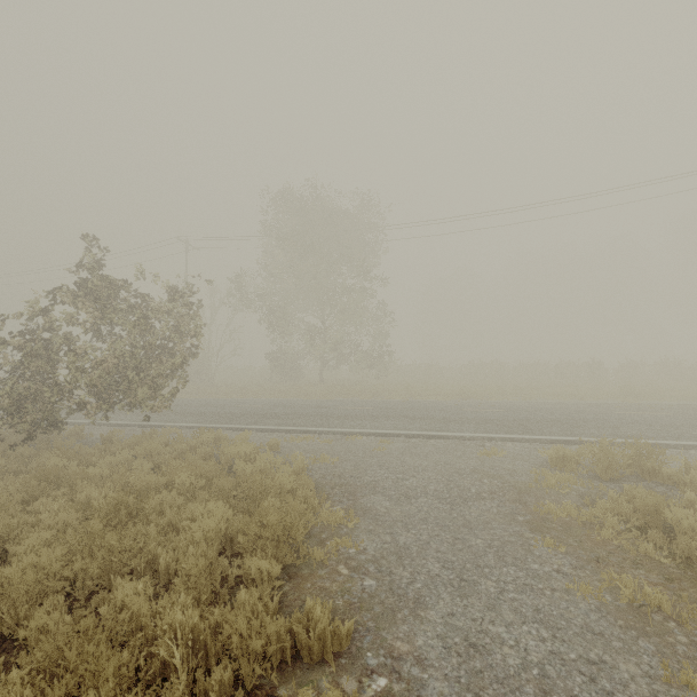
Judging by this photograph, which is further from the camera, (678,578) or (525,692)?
(678,578)

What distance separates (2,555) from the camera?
208 inches

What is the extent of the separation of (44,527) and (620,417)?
14.6 metres

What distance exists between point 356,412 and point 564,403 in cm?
874

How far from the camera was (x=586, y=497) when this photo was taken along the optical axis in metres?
6.32

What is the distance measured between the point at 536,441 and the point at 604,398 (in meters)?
10.5

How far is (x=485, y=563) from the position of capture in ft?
15.8

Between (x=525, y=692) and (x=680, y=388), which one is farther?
(x=680, y=388)

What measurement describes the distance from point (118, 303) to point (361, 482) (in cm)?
921

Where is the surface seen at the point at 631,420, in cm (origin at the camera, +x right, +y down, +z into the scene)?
(859, 219, 1124)

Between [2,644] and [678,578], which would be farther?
[678,578]

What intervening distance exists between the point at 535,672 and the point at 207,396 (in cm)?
2336

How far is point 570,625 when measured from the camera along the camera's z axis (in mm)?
3722

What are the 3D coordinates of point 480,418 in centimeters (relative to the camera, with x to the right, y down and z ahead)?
(440, 233, 1234)

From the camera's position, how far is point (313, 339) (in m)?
23.1

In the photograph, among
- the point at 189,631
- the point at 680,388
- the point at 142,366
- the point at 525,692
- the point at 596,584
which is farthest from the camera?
the point at 680,388

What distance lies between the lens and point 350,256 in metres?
23.2

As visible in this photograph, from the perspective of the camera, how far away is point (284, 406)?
16104mm

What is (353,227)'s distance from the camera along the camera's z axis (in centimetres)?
2548

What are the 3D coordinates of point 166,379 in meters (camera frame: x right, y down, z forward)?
(-5.50, 0.93, 11.04)

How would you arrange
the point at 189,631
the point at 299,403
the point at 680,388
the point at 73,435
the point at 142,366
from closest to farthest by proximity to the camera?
the point at 189,631, the point at 142,366, the point at 73,435, the point at 299,403, the point at 680,388

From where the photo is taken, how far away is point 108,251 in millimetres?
11148
